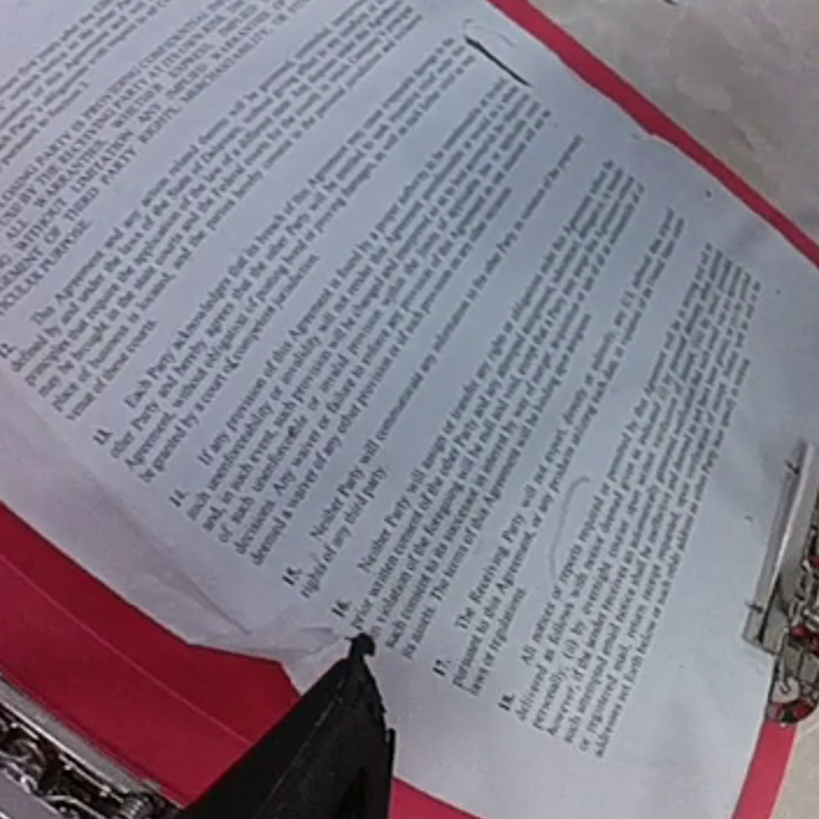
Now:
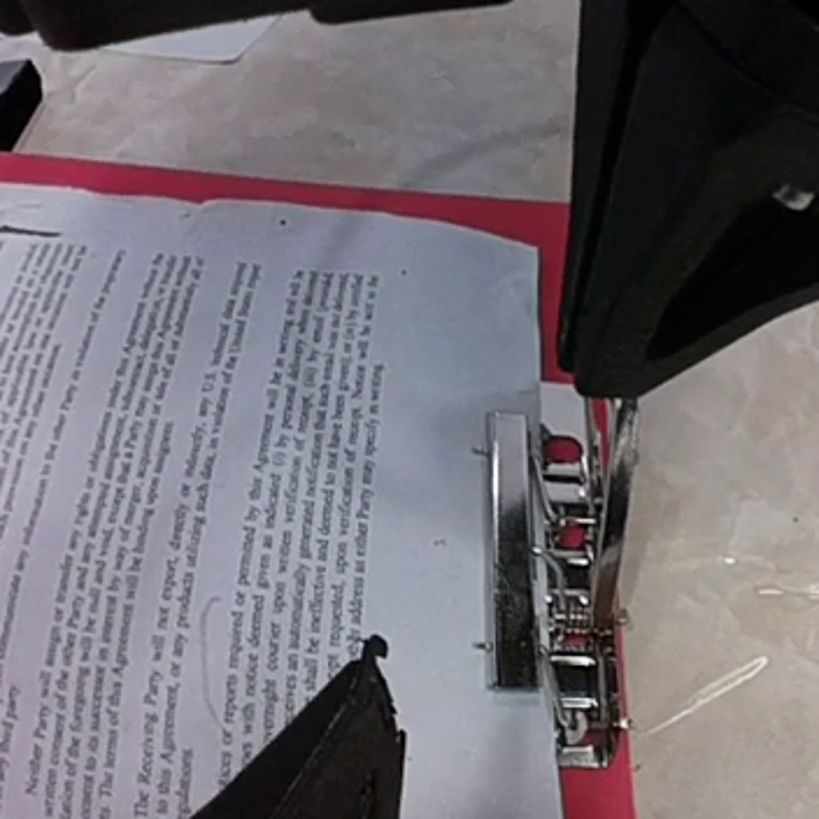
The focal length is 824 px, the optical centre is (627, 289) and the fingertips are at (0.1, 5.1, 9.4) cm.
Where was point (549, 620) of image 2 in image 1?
[800, 612]
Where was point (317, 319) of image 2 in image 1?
[715, 295]
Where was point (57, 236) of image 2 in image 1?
[525, 84]
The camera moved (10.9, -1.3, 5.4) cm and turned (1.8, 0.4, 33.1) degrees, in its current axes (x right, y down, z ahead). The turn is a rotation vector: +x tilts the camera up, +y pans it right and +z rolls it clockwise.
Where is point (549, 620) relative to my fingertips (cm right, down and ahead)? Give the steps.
Match in image 1: (800, 612)
Lens distortion: too large to triangulate
Estimated depth ≈ 16.9 cm
Right of the camera ≈ -1.7 cm
Down from the camera ≈ 7.2 cm
Offset = (right, down, depth) − fingertips = (-1.7, 7.2, 16.9) − (0.1, 5.1, 9.4) = (-1.8, 2.1, 7.5) cm
Would closing now pinch that exact spot? no
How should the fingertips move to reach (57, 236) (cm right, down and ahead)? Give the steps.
Match in image 1: (525, 84)
Lens distortion: too large to triangulate
Estimated depth ≈ 20.5 cm
Right of the camera ≈ -17.1 cm
Down from the camera ≈ -1.6 cm
Offset = (right, down, depth) − fingertips = (-17.1, -1.6, 20.5) − (0.1, 5.1, 9.4) = (-17.2, -6.7, 11.1) cm
Would closing now pinch that exact spot? no
